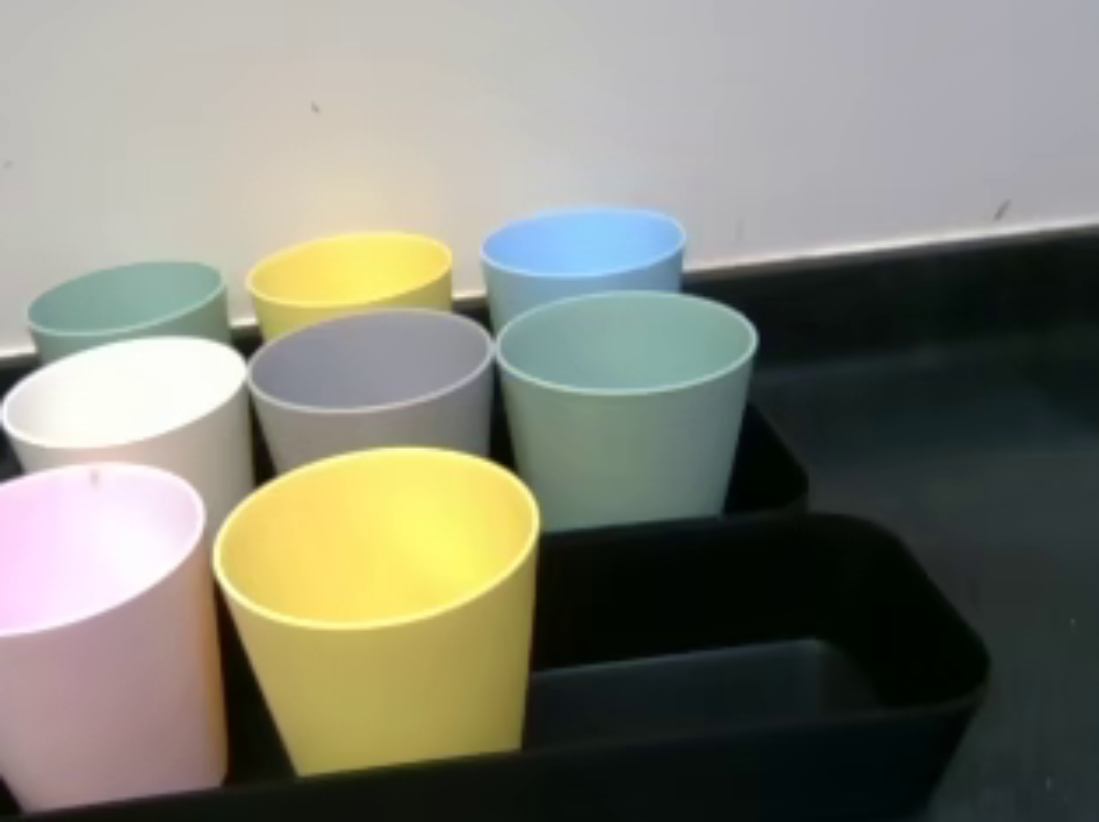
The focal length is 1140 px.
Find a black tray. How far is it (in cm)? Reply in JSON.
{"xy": [761, 666], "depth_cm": 34.4}
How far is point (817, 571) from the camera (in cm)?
33.6
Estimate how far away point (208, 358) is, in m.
0.37
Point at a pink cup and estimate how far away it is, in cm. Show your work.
Pixel: (47, 578)
Edge pixels: (36, 475), (83, 804)
Size in pixels = √((83 − 36)² + (804 − 475)²) = 332 px
Real size ≈ 8.7 cm
Distance from the camera = focal length × real size / size in pixels = 1140 × 8.7 / 332 = 29.9 cm
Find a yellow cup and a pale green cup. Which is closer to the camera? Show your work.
Yellow cup: at (379, 543), depth ≈ 30.0 cm
Pale green cup: at (621, 358), depth ≈ 37.5 cm
Compare the depths: 30.0 < 37.5
Closer to the camera: yellow cup
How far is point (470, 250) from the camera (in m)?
0.49
